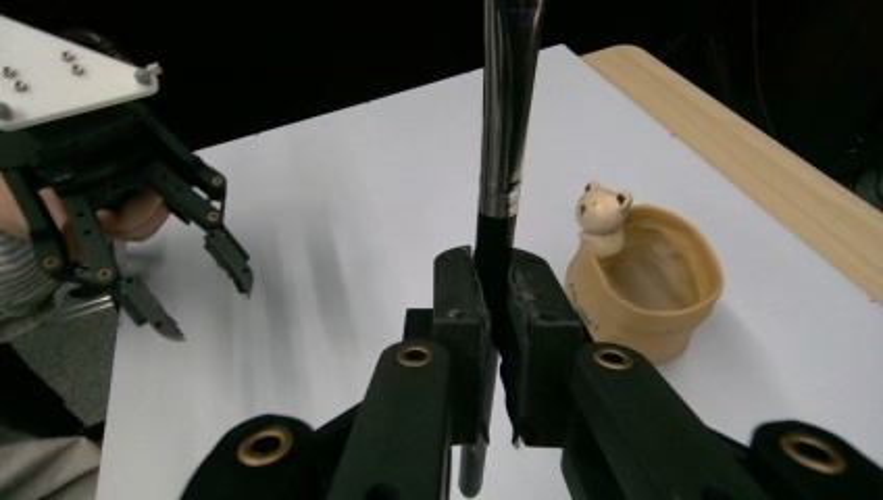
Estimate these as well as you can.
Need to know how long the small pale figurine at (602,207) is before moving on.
Maybe 3.4cm.
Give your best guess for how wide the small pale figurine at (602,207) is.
About 2.4cm across.
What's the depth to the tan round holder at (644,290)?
Its depth is about 29.8cm.
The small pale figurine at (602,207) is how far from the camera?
It's roughly 23.9cm from the lens.
